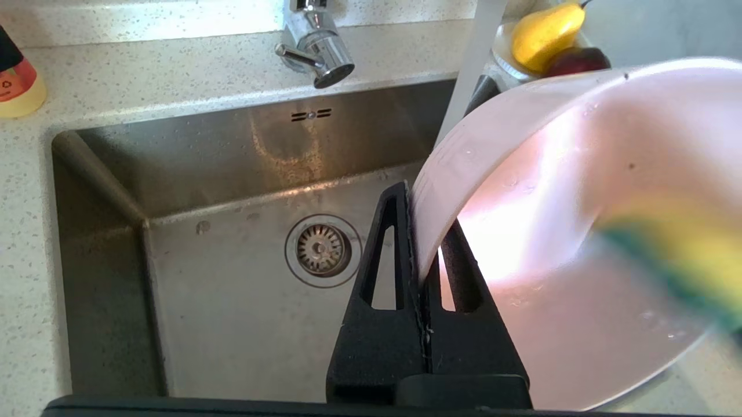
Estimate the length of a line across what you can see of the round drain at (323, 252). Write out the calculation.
Actual size ≈ 11.7 cm
Endpoints: (323, 215), (323, 287)
Size in the image = 287 − 215 = 72 px
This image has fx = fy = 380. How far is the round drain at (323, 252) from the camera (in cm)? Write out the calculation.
Depth = focal length × actual size ÷ size in the image = 380 × 11.7 ÷ 72 = 61.8 cm
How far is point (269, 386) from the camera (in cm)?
49.1
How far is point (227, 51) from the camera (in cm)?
43.2
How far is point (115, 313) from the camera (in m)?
0.40
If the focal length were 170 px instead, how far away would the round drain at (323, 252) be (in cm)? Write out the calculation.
Depth = focal length × actual size ÷ size in the image = 170 × 11.7 ÷ 72 = 27.6 cm
